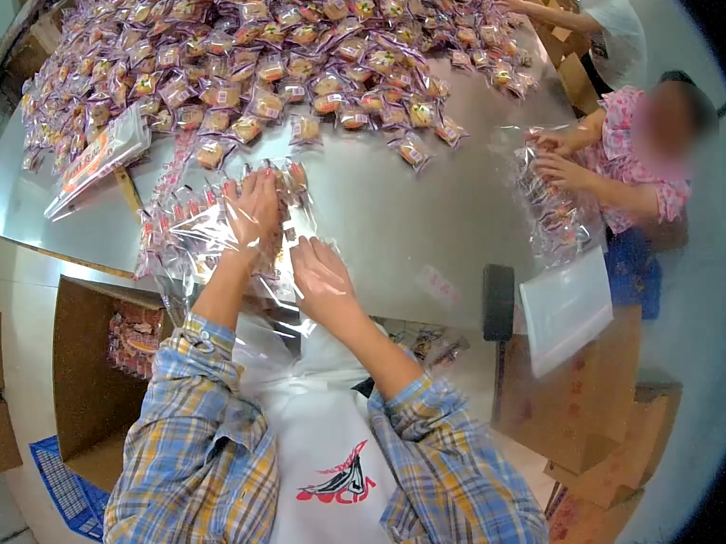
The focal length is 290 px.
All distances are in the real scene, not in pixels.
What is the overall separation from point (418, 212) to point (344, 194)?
0.159 meters

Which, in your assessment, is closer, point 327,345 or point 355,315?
point 355,315

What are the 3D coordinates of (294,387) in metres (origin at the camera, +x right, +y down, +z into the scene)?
(-0.122, 0.217, 0.503)

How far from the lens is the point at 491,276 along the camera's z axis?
595mm

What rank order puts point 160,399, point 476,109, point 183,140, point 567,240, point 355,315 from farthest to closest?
point 476,109 > point 567,240 > point 183,140 > point 355,315 > point 160,399

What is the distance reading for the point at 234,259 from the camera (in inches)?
15.34

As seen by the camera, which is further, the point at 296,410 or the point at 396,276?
the point at 396,276

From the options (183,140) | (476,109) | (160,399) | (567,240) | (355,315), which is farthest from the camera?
(476,109)

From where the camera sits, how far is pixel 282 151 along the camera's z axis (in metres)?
0.564

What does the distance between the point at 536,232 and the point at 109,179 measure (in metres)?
1.018

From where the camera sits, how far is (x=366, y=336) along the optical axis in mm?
398

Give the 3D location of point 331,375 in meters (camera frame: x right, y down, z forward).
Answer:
(-0.056, 0.195, 0.522)

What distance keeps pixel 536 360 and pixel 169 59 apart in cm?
110.3

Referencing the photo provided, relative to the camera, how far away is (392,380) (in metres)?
0.381

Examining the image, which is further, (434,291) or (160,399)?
(434,291)

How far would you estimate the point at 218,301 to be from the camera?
358mm

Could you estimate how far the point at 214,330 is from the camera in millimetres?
333

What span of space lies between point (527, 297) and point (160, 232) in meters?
0.770

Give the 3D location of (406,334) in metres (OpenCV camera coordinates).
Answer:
(0.188, 0.259, 1.202)

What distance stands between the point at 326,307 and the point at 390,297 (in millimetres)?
175

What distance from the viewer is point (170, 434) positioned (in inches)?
8.63

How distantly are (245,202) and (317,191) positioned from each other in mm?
187

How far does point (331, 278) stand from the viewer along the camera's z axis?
0.435 meters
